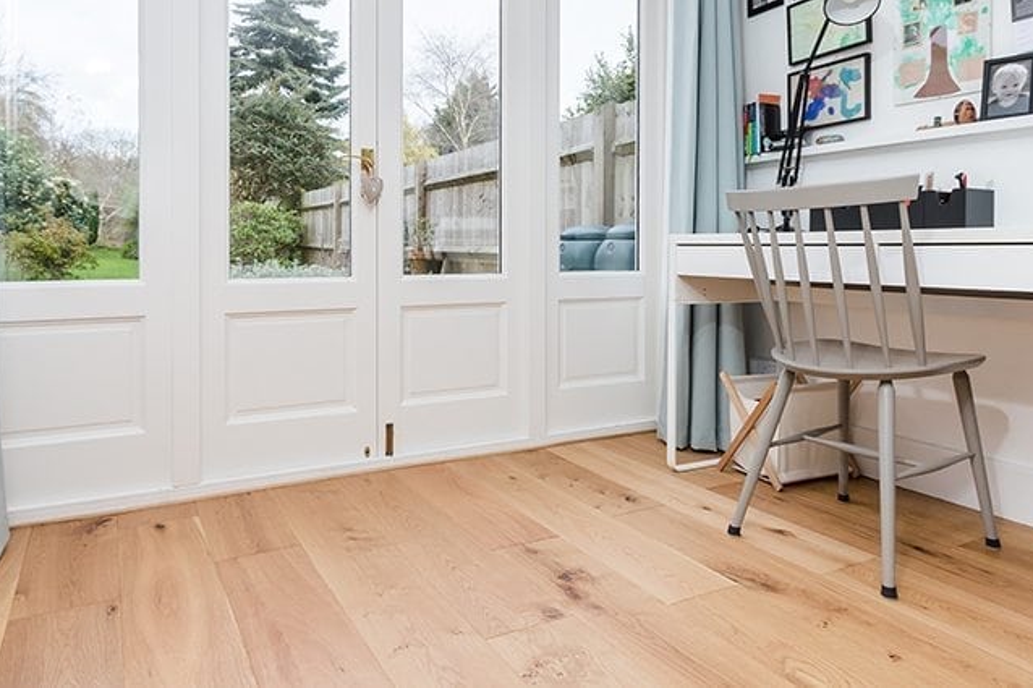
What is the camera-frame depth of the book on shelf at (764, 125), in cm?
271.7
